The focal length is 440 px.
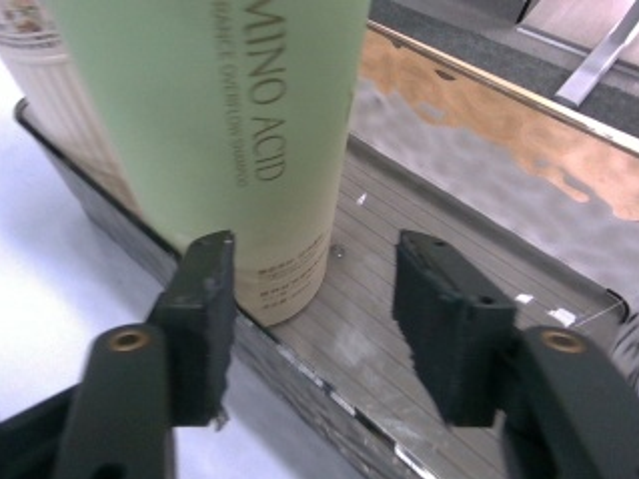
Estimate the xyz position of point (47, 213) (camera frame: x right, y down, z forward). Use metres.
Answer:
(-0.158, -0.015, 0.238)

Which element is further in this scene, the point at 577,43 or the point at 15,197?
the point at 577,43

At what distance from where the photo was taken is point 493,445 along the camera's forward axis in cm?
19.1

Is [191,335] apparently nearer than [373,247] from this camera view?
Yes

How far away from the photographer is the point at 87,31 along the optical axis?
3.21 inches

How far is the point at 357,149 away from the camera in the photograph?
10.79 inches

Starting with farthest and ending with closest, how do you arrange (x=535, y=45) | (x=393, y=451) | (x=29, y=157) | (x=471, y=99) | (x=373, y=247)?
(x=535, y=45) > (x=29, y=157) > (x=373, y=247) > (x=471, y=99) > (x=393, y=451)

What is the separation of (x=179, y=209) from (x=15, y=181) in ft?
0.627

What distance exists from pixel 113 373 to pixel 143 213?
0.098 metres

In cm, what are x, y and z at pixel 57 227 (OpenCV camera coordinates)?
(-14.9, -0.7, 23.3)

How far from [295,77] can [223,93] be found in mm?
16

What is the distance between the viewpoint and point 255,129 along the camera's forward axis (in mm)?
99

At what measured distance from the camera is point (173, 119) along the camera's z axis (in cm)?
9.4

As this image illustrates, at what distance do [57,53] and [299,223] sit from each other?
94mm

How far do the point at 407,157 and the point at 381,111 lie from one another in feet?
0.103

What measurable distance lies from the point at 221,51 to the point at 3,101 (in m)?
0.294

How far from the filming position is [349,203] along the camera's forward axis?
252mm

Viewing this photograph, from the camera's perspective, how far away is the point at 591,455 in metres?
0.052

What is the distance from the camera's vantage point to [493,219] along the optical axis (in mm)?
250

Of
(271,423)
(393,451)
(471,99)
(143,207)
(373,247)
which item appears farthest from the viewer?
(373,247)

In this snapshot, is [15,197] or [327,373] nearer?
[327,373]

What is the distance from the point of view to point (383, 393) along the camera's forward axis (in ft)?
0.650

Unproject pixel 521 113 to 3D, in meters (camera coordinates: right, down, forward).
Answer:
(0.087, -0.055, 0.198)
